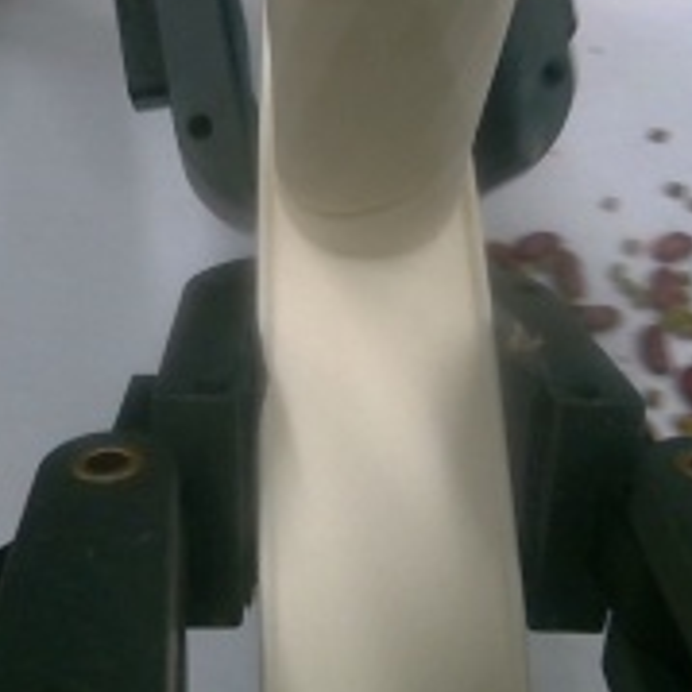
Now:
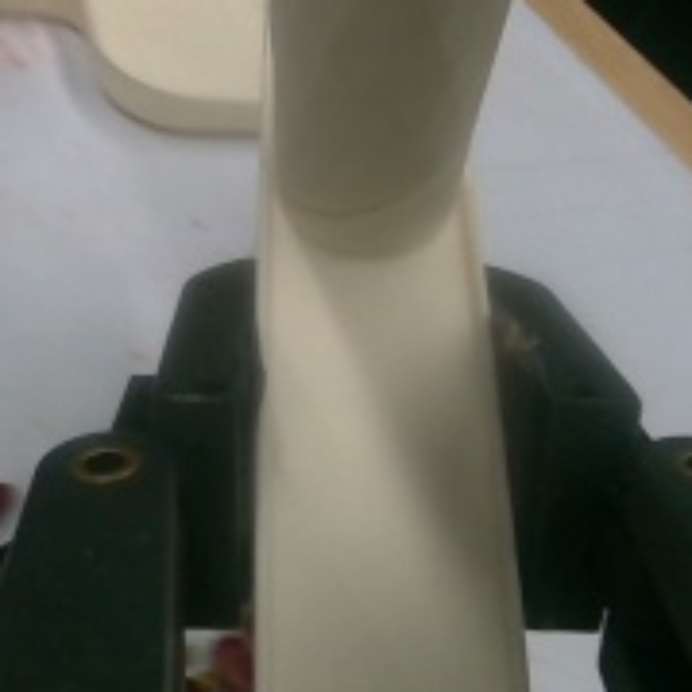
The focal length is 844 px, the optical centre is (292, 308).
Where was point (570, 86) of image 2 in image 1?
out of view
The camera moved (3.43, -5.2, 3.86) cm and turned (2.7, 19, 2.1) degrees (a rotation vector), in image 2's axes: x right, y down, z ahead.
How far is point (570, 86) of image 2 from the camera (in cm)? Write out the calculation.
Same point in image 1: out of view, so can't triangulate
Depth ≈ 44.5 cm
